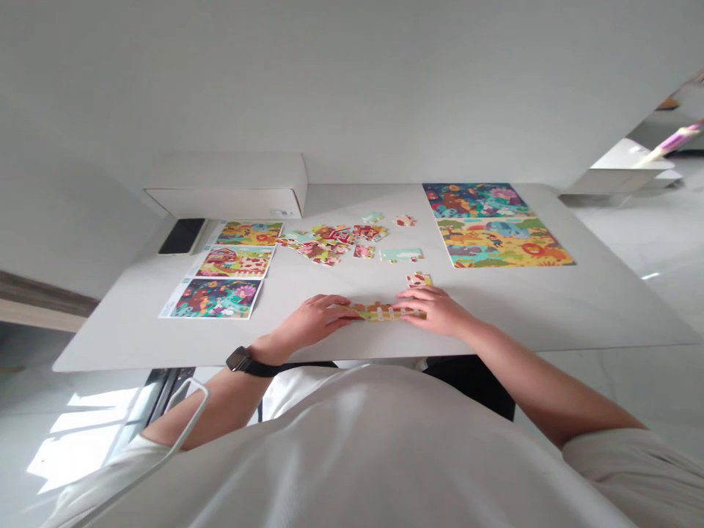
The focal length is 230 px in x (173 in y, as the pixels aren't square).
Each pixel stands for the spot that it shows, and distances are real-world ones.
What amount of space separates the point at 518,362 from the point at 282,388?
47.8cm

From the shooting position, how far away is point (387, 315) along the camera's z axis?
18.70 inches

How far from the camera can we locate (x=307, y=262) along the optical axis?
1.882ft

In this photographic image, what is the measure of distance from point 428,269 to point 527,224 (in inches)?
15.54

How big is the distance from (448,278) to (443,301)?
14.6 cm

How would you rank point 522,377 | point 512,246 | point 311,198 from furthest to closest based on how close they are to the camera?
point 311,198, point 512,246, point 522,377

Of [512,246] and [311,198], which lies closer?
[512,246]

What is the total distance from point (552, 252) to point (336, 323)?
0.618 metres

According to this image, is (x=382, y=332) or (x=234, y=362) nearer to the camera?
(x=234, y=362)

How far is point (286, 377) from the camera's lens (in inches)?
21.24

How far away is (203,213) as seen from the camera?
683 mm

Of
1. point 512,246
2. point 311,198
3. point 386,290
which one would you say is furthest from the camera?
point 311,198

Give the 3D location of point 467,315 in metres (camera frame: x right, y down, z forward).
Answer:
(0.205, 0.120, 0.391)

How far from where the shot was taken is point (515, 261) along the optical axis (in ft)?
1.879

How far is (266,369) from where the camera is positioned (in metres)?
0.345

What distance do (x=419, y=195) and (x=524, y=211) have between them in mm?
331

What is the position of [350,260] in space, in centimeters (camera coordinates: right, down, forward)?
(-0.3, -1.0, 57.6)

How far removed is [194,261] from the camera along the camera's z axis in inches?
23.02

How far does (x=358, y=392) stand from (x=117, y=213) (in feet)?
3.168

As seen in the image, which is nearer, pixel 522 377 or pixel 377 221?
pixel 522 377

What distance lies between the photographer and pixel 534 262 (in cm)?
57.0

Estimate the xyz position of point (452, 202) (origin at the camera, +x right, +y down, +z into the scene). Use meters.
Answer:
(0.321, -0.258, 0.732)

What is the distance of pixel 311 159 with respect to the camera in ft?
2.338
